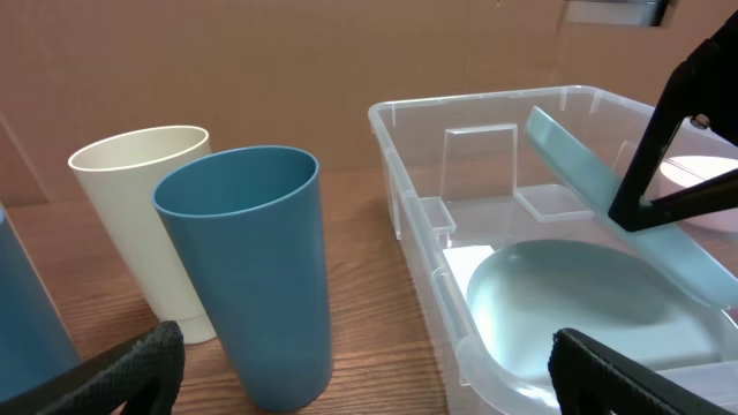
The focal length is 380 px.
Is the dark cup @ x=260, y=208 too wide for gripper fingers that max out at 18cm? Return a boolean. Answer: false
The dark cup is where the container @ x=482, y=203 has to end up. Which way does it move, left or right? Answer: left
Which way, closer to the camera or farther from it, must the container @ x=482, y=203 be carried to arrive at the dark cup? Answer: closer
